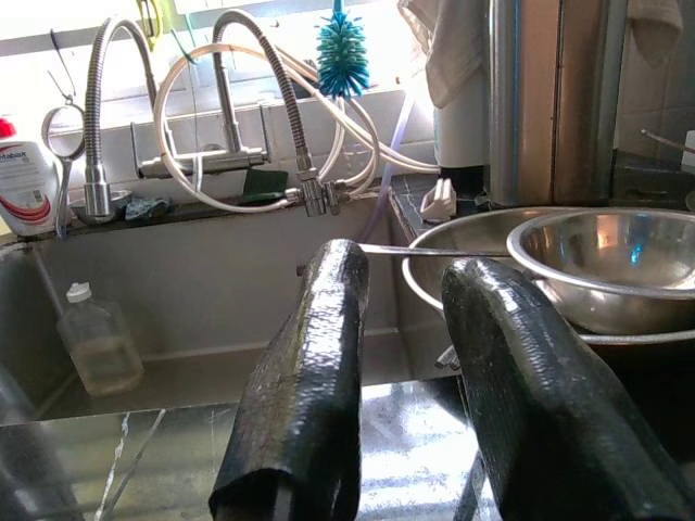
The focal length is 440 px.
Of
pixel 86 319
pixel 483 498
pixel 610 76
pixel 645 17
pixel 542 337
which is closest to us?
pixel 542 337

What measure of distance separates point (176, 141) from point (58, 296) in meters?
0.298

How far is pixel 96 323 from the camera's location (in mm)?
606

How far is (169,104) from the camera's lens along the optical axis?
0.622 m

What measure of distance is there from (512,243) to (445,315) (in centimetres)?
16.2

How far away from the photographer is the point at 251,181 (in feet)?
2.138

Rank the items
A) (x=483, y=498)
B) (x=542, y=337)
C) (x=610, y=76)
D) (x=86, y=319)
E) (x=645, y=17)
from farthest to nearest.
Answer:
(x=86, y=319)
(x=645, y=17)
(x=610, y=76)
(x=483, y=498)
(x=542, y=337)

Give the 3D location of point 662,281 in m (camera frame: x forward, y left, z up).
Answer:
(0.233, -0.170, -0.014)

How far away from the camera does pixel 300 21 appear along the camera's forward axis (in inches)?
24.84

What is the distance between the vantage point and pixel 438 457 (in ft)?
0.565

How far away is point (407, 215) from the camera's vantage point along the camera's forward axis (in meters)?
0.477

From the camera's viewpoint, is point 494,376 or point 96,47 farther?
point 96,47

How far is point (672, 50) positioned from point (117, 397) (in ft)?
2.725

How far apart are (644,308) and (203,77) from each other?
1.999ft

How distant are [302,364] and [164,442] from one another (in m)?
0.174

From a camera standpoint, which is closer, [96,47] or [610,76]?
[610,76]

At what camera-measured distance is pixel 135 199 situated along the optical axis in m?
0.643

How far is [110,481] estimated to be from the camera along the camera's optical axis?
0.604 ft

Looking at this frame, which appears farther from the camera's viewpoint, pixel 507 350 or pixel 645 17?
pixel 645 17

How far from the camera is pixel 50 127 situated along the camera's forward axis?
62.6 centimetres

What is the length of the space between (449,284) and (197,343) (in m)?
0.674

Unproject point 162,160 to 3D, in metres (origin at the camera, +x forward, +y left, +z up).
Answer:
(0.596, 0.254, 0.132)

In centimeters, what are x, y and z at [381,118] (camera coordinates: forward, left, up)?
(60.5, -4.8, 19.1)
